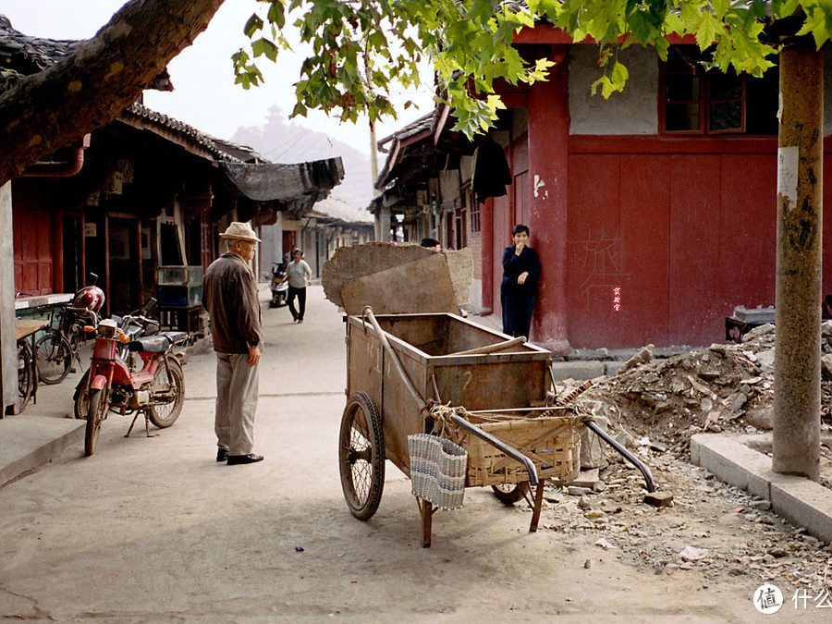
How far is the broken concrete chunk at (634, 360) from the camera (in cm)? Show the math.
Edges: (620, 374), (654, 345)
Actual span: about 43.1 cm
Span in pixels = sqrt((654 - 620)^2 + (374 - 345)^2) = 45 px
Focal length: about 810 px
Depth = focal length * actual span / span in pixels = 810 * 43.1 / 45 = 775.8 cm
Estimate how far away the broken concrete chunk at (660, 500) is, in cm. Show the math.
Edges: (643, 499), (673, 499)
Actual span: about 18.4 cm
Span in pixels = 673 - 643 = 30 px
Depth = focal length * actual span / span in pixels = 810 * 18.4 / 30 = 496.8 cm
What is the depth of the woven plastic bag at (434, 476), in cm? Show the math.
Edges: (437, 436), (437, 507)
Actual span: about 33.5 cm
Span in pixels = 507 - 436 = 71 px
Depth = focal length * actual span / span in pixels = 810 * 33.5 / 71 = 382.2 cm
